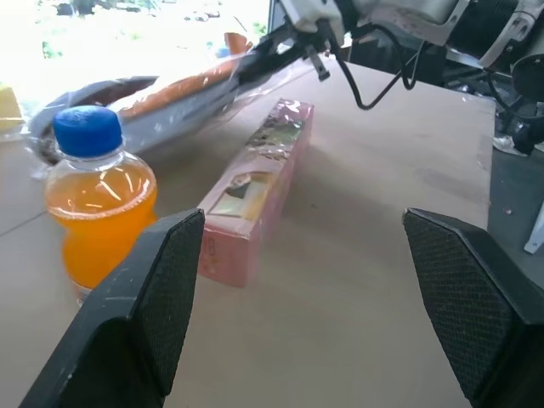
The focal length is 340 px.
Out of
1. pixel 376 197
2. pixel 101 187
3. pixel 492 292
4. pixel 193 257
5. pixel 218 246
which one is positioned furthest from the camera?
pixel 376 197

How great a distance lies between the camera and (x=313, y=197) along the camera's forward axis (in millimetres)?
363

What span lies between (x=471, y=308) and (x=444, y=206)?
33.6 cm

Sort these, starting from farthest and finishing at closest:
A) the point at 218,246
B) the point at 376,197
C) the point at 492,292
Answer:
the point at 376,197
the point at 218,246
the point at 492,292

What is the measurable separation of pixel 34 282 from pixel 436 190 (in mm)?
407

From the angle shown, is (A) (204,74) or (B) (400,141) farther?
(B) (400,141)

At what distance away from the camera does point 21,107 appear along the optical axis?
442 mm

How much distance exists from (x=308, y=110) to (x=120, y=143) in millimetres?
298

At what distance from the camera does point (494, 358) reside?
0.06 metres

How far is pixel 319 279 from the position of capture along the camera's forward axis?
0.895ft

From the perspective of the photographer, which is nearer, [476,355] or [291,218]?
[476,355]

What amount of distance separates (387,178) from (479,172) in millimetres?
137

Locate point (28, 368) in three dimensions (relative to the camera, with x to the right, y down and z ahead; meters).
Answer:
(-0.151, 0.101, 0.205)

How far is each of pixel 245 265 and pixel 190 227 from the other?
0.17m

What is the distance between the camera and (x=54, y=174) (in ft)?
0.57

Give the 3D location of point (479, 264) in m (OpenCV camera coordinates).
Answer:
(0.042, 0.012, 0.068)

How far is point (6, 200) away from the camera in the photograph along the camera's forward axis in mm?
326

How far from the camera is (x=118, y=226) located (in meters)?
0.18

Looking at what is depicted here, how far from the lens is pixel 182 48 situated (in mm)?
821

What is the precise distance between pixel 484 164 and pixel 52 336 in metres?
0.52

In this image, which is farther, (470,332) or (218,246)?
(218,246)

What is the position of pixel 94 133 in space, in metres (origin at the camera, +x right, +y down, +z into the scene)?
(-0.088, -0.035, 0.164)

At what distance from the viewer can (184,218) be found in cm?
8.8
